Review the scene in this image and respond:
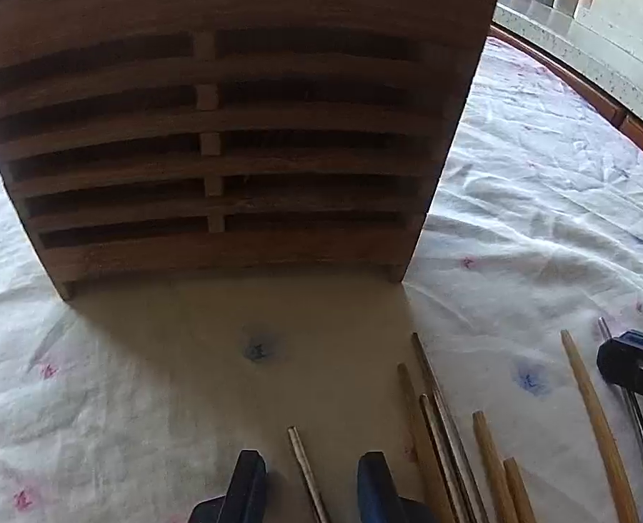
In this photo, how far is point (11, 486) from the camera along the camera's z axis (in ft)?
0.319

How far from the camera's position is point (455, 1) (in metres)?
0.097

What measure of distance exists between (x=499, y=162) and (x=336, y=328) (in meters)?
0.170

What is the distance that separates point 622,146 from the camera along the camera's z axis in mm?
338

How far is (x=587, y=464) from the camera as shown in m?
0.123

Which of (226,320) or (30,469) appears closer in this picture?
(30,469)

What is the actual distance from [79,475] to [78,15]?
12.7 cm

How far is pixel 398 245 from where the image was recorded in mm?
161

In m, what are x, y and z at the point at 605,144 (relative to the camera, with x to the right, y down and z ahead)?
(0.252, -0.119, 0.328)

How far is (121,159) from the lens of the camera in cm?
11.8

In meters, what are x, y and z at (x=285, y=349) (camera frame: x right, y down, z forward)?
(-0.012, 0.029, 0.144)

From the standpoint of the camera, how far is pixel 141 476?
10.8 cm

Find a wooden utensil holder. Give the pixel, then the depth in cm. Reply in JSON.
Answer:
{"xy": [206, 152], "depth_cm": 12.2}

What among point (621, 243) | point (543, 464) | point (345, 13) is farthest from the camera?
point (621, 243)

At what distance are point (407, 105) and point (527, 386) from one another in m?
0.105

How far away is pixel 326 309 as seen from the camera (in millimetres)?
158

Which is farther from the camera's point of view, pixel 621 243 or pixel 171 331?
pixel 621 243

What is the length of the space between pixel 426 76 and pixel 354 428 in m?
0.106

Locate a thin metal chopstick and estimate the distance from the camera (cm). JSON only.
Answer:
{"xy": [306, 459], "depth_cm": 11.7}
